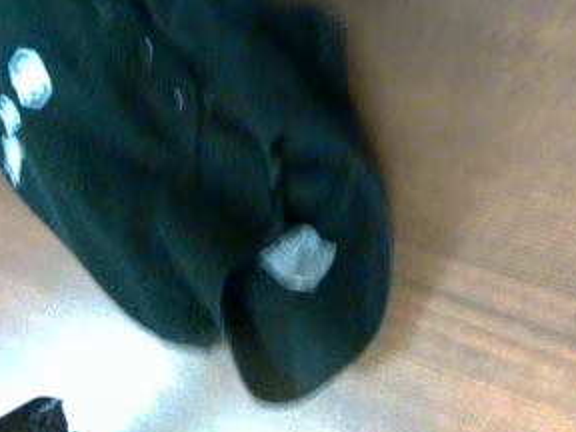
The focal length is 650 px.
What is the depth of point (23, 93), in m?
0.359
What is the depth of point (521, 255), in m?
0.280
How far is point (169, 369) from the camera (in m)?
0.379
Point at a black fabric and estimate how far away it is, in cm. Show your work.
Position in the image: (195, 147)
Edge pixels: (68, 247), (266, 0)
Span in pixels = sqrt((266 - 68)^2 + (247 - 0)^2) = 317 px
Actual span ≈ 17.4 cm
Depth = focal length * actual span / span in pixels = 650 * 17.4 / 317 = 35.7 cm
